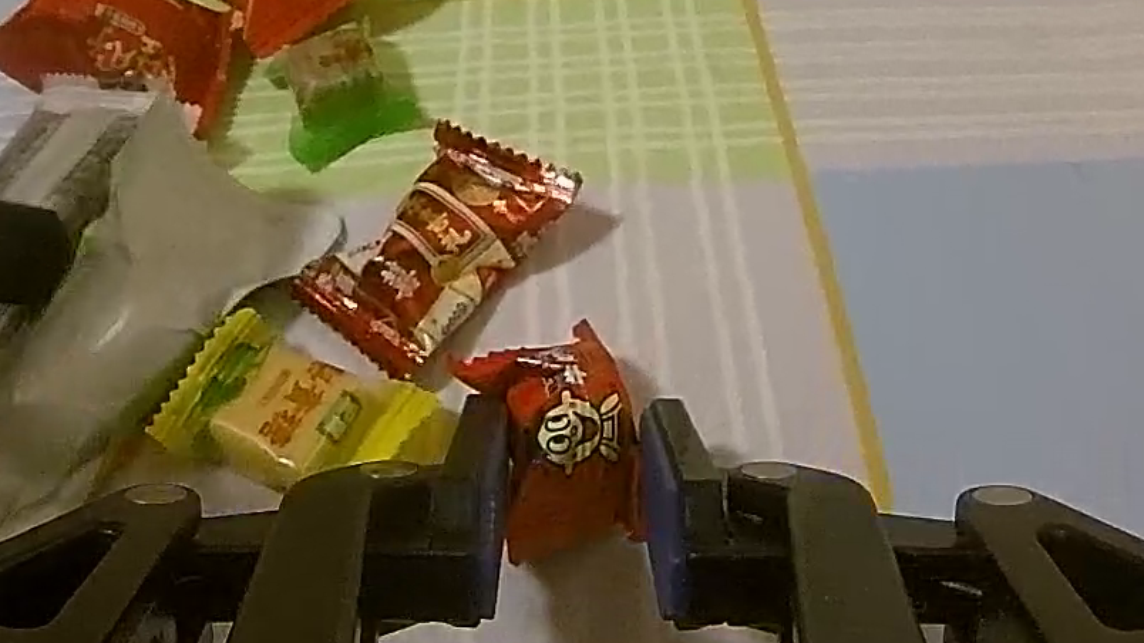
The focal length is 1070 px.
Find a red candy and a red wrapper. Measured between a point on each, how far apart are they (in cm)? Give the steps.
Red candy: pixel (88, 23), depth ≈ 24.5 cm
Red wrapper: pixel (484, 202), depth ≈ 21.0 cm
Gap across the image ≈ 11.1 cm
Depth gap = 24.5 − 21.0 = 3.5 cm
Distance = √(gap across the image² + depth gap²) = √(11.1² + 3.5²) = 11.6 cm
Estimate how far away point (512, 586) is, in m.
0.158
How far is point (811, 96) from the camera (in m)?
0.247
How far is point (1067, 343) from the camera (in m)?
0.187
